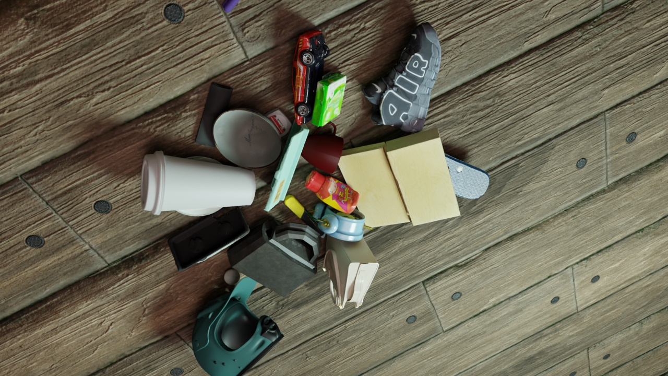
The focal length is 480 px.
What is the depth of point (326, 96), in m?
1.01
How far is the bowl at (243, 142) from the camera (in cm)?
102.3
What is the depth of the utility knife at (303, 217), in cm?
122.1
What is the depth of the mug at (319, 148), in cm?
109.5
